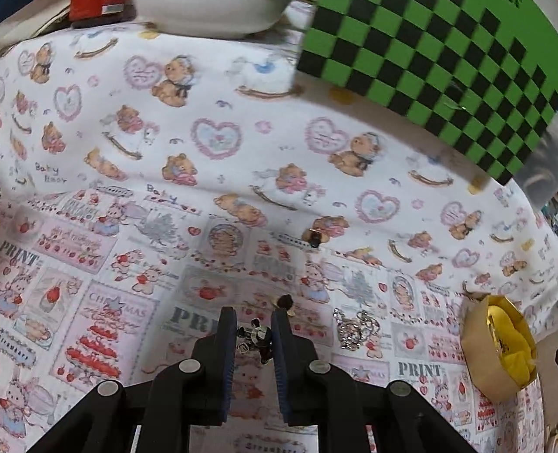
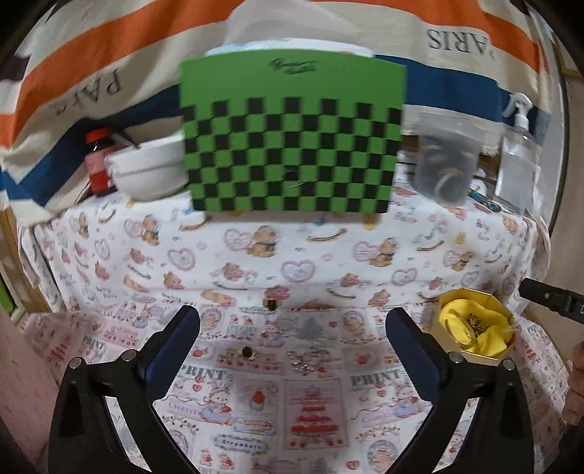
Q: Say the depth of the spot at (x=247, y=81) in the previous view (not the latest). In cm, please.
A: The camera is 14.6 cm from the spot at (x=247, y=81) in the previous view (not the latest).
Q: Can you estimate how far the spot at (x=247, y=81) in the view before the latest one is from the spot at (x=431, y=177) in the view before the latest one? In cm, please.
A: Best guess: 14.6 cm.
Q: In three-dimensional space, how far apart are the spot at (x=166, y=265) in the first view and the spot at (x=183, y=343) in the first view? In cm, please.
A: approx 6.0 cm
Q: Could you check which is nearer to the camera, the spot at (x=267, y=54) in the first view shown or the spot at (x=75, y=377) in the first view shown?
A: The nearer one is the spot at (x=75, y=377) in the first view shown.
